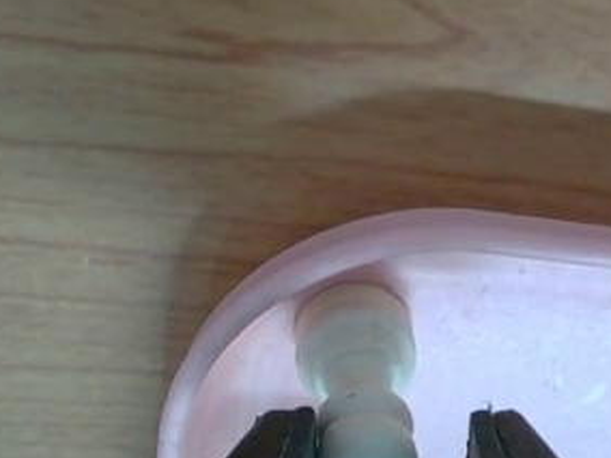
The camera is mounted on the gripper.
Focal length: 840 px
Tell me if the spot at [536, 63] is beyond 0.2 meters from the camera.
Nope.
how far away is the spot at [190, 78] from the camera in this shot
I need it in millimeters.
99 millimeters.
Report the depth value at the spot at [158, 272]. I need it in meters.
0.113 meters.
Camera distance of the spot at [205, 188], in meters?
0.107 meters.
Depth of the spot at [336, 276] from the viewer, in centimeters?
10.6 centimeters.
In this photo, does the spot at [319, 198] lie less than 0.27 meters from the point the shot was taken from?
Yep.
